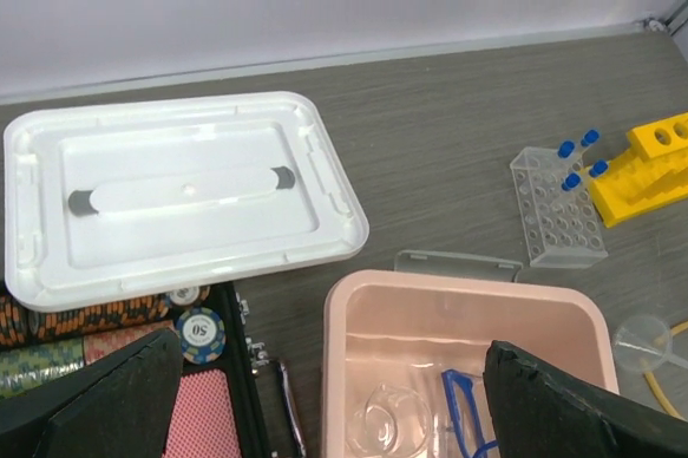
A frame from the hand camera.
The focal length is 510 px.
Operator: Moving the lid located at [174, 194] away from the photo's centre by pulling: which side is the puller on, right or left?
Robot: Left
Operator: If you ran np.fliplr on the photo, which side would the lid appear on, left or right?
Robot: Right
